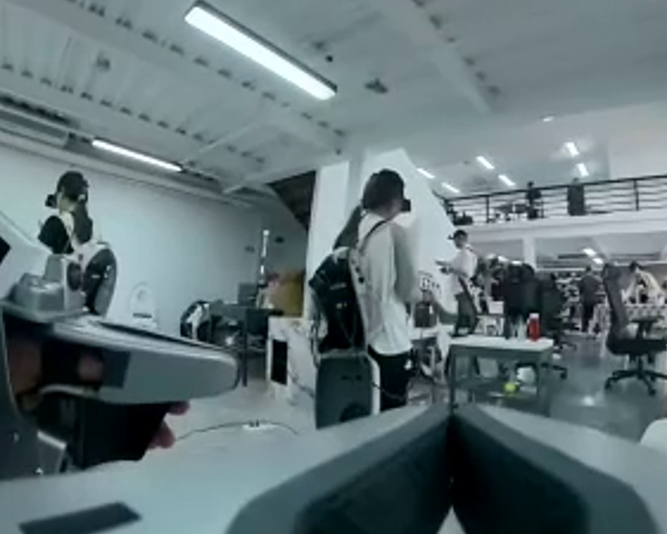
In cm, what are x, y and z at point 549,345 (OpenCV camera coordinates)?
(145.4, 58.9, 217.0)

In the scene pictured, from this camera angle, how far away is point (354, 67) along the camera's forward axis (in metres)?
2.765

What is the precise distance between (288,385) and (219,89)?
9.589 ft

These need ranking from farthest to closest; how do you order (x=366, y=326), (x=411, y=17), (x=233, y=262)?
(x=233, y=262) > (x=411, y=17) > (x=366, y=326)

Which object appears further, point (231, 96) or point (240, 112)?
point (240, 112)

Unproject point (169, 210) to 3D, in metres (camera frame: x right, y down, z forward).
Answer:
(-2.648, -0.853, 5.840)

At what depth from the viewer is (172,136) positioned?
4641 millimetres

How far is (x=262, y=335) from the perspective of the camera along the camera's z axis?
15.356 feet

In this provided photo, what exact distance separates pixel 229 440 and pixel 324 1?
120.35 inches

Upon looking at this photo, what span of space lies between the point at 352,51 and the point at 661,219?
4547 mm

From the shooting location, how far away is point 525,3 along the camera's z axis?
5.390ft

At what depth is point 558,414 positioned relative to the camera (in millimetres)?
2233

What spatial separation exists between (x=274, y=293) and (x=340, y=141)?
2.011 metres

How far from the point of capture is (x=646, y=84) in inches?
69.47

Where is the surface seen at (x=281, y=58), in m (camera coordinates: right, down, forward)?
(-0.420, -1.384, 2.269)

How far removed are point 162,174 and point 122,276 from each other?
1.640 m

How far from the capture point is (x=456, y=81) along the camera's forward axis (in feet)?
7.716

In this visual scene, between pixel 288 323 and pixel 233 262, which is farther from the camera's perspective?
pixel 233 262

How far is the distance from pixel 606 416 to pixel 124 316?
20.386 ft

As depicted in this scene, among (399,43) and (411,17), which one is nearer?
(411,17)

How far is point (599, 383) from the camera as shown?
265.1cm

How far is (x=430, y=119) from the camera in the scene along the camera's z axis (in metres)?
3.184

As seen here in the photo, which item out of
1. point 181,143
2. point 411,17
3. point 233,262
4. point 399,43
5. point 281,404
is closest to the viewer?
point 411,17
